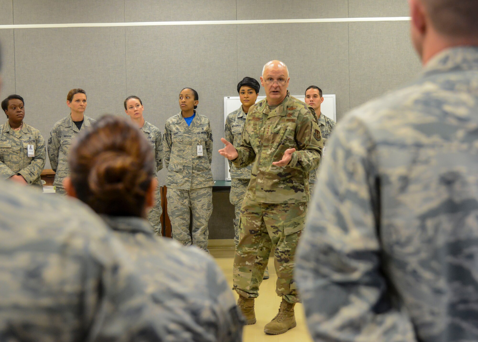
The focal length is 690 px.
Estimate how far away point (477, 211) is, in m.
2.204
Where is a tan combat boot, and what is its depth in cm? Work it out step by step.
Location: (282, 320)
Edge pixels: (271, 333), (295, 303)
Span in pixels = √((295 - 271)² + (333 - 303)²) = 38 px
True span ≈ 24.8 cm
Distance from the camera = focal length · true span / span in pixels = 690 · 24.8 / 38 = 450.3 cm
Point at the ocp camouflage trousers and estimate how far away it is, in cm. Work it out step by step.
Location: (261, 243)
Edge pixels: (255, 297), (275, 204)
Span in pixels = √((275 - 255)² + (297 - 204)²) = 95 px
True span ≈ 60.8 cm
Distance from the camera = focal length · true span / span in pixels = 690 · 60.8 / 95 = 441.6 cm
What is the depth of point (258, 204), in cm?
444.8
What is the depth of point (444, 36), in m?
2.264
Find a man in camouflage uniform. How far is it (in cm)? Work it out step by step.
Location: (273, 192)
Edge pixels: (265, 330), (282, 64)
Span in pixels = √((282 - 265)² + (330 - 64)²) = 267 px
True span ≈ 171.2 cm
Distance from the camera = focal length · true span / span in pixels = 690 · 171.2 / 267 = 442.4 cm
